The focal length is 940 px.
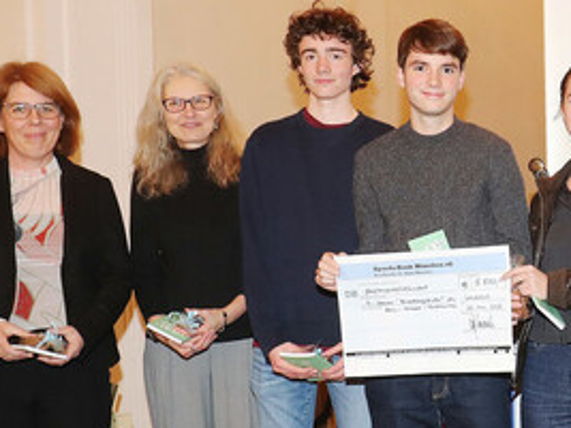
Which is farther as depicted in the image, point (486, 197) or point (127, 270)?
point (127, 270)

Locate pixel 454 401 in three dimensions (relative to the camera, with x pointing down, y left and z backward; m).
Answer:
(0.53, -0.47, -2.61)

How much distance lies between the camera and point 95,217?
3.30 m

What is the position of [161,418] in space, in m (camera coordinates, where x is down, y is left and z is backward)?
(0.71, 0.42, -3.39)

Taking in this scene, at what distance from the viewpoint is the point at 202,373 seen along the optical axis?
334 cm

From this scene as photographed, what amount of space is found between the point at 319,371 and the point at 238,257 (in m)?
0.60

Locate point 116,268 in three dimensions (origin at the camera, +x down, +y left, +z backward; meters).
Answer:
(0.19, 0.53, -3.30)

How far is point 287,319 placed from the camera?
2.95 m

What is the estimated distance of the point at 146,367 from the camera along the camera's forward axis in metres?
3.45

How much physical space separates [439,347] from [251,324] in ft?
2.58

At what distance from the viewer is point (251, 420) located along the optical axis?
10.8 ft

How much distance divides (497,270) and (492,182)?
32cm

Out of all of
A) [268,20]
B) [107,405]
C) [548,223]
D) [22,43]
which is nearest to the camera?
[548,223]

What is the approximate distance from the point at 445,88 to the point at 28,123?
53.1 inches

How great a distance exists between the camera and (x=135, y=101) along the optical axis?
5427mm

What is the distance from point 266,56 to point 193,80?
12.9 ft

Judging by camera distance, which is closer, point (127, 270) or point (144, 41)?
point (127, 270)

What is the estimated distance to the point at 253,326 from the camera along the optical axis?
2987mm

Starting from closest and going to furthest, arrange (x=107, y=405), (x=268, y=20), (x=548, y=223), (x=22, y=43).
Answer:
(x=548, y=223), (x=107, y=405), (x=22, y=43), (x=268, y=20)

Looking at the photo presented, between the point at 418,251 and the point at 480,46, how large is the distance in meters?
7.10

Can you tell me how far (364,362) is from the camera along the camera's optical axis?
2.59m

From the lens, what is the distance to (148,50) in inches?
218

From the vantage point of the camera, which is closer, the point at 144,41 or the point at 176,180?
the point at 176,180
